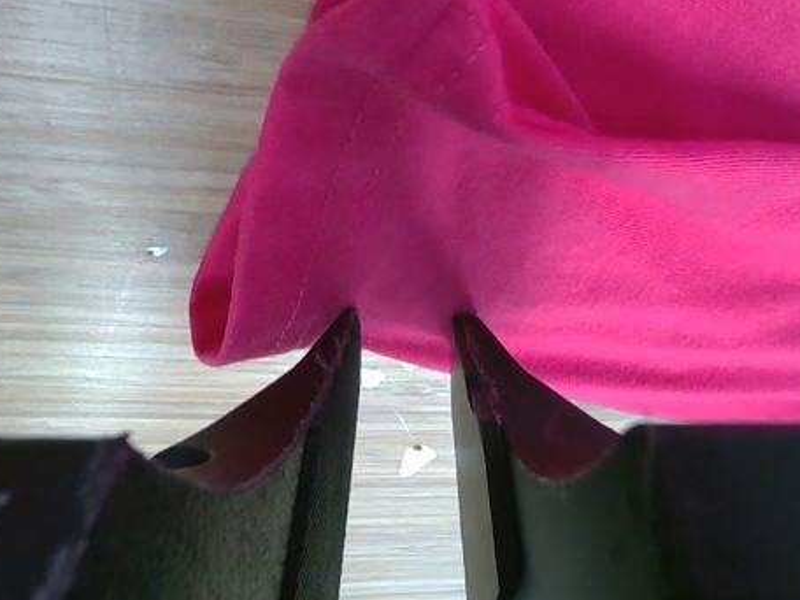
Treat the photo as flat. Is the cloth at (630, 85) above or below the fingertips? Above.
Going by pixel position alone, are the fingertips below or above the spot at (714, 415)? Above.
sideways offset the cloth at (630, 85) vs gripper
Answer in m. 0.04 m to the right.
